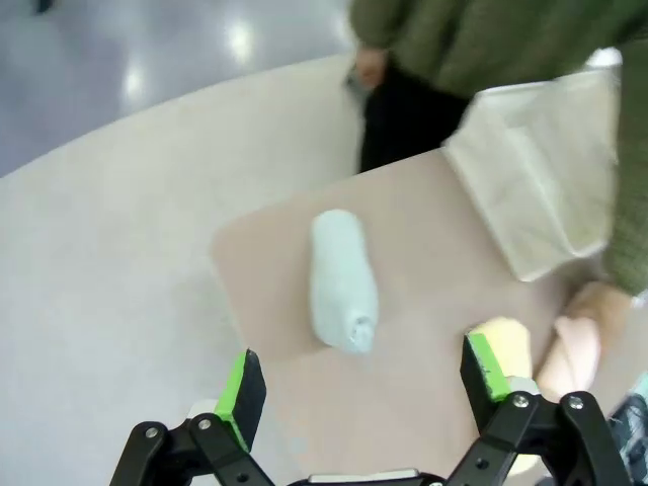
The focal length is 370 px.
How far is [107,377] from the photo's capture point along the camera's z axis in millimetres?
1213

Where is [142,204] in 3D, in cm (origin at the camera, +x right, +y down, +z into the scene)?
(-75.7, -18.4, 141.0)

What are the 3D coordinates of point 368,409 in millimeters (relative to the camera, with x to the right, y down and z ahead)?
(62, 222, 469)

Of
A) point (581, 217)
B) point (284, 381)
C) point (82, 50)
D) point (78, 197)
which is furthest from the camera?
point (82, 50)

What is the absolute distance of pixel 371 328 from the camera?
30.5 cm

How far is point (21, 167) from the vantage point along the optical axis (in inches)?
55.21

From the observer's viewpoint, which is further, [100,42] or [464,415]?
[100,42]

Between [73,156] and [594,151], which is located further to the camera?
[73,156]

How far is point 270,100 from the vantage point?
5.314ft

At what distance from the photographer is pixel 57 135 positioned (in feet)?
4.836

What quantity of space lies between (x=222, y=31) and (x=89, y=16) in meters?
1.055

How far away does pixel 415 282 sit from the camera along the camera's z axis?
526 millimetres

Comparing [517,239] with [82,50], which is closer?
[517,239]

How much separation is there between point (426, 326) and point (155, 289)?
45.09 inches

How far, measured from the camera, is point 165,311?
130.9 centimetres

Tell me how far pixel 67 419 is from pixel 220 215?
1.103 m

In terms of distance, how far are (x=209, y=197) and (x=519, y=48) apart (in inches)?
49.28

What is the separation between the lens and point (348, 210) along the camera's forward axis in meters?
0.549

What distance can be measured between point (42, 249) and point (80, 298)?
327 mm

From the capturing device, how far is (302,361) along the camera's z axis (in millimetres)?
480

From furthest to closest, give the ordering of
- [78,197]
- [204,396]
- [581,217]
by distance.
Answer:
[78,197] > [204,396] > [581,217]

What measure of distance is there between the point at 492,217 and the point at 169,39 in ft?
6.450

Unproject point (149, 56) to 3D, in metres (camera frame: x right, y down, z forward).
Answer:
(-0.945, -1.045, 1.659)
